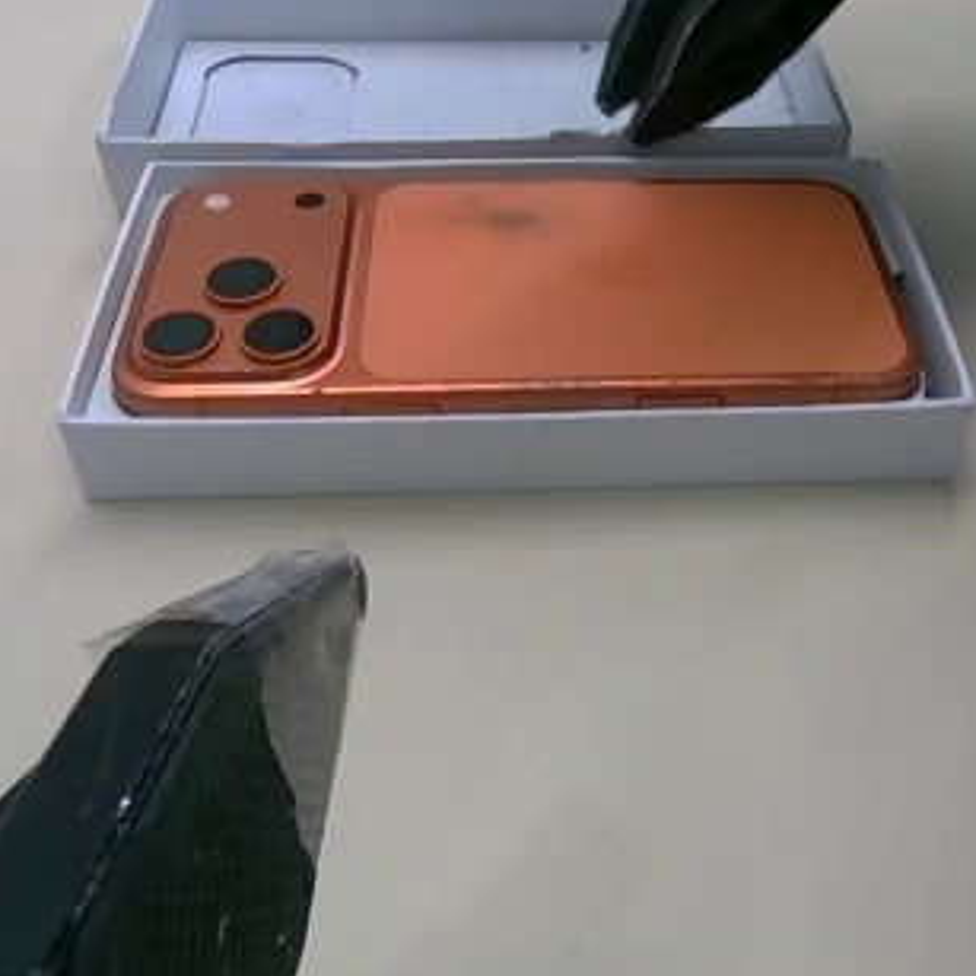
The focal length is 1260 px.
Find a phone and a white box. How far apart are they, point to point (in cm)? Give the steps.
Phone: at (351, 290), depth ~ 25.4 cm
White box: at (125, 453), depth ~ 22.7 cm
Gap across the image ~ 4.9 cm
Depth gap = 25.4 - 22.7 = 2.7 cm
Distance = sqrt(gap across the image**2 + depth gap**2) = sqrt(4.9**2 + 2.7**2) = 5.6 cm
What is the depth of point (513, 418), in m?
0.232
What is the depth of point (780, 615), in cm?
22.3
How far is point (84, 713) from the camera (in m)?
0.069
